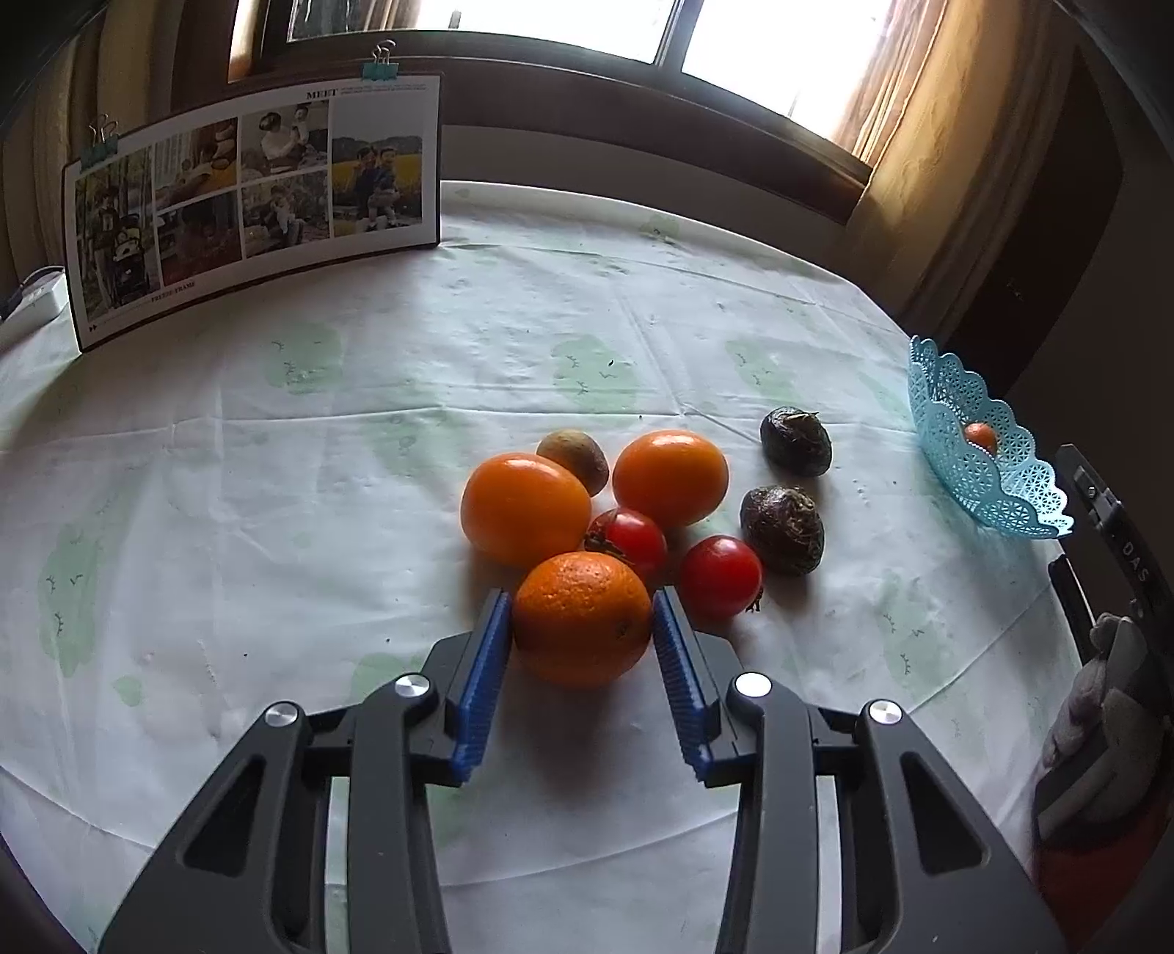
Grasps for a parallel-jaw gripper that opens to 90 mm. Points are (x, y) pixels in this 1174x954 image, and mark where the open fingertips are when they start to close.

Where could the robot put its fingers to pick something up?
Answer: [[742, 418], [839, 484]]

